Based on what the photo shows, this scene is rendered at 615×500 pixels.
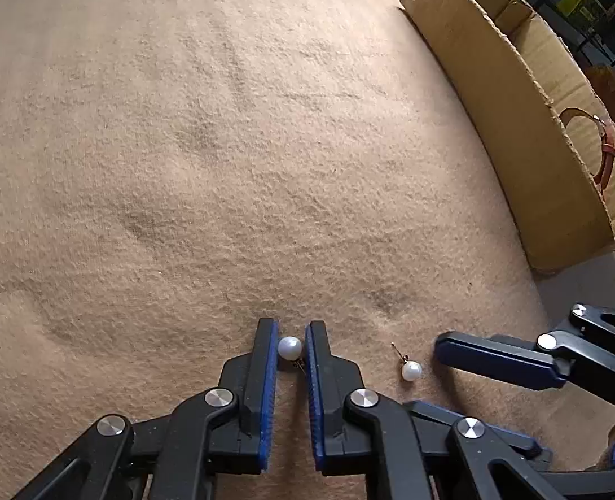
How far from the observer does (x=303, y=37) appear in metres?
0.18

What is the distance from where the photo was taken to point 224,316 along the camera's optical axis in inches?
4.71

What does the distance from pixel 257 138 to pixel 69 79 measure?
0.334 ft

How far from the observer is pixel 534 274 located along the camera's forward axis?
18.4 centimetres

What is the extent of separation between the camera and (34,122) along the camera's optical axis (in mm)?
113

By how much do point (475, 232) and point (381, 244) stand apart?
0.211 feet

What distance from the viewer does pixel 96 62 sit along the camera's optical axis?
0.13 metres

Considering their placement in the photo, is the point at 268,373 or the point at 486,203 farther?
the point at 486,203

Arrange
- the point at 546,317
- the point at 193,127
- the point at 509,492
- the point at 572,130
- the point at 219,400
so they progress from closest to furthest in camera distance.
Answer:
the point at 509,492 < the point at 219,400 < the point at 193,127 < the point at 546,317 < the point at 572,130

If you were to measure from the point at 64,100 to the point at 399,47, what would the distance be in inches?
8.55

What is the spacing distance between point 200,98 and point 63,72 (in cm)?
7.7

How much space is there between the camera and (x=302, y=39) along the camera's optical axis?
183 millimetres

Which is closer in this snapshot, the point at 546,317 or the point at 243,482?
the point at 243,482

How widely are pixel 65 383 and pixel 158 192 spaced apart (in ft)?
0.26

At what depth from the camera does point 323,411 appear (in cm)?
7.5

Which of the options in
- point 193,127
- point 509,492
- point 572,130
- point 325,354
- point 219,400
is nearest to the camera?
point 509,492

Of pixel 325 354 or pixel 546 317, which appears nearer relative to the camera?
pixel 325 354

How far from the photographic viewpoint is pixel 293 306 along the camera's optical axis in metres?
0.13

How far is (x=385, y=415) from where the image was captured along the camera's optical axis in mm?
71

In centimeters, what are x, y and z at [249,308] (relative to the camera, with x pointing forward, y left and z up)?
(12.3, 2.1, -2.1)

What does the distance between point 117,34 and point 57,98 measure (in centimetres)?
5.4

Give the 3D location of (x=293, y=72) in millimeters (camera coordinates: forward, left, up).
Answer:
(170, 6, 95)

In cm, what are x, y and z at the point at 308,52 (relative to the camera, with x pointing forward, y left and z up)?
(18.0, -0.2, 11.5)
